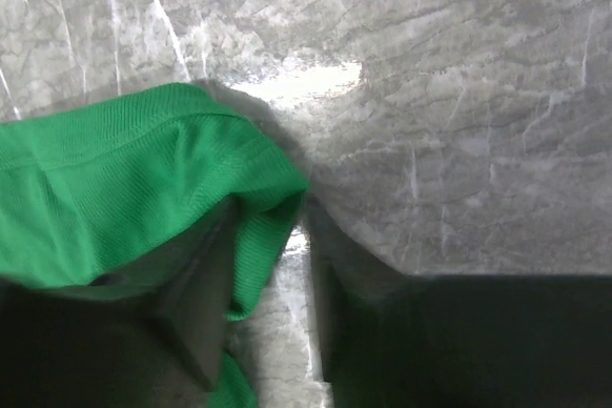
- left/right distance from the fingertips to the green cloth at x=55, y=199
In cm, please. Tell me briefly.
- Maybe 10.4 centimeters left.
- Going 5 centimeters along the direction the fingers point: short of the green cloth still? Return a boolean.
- false
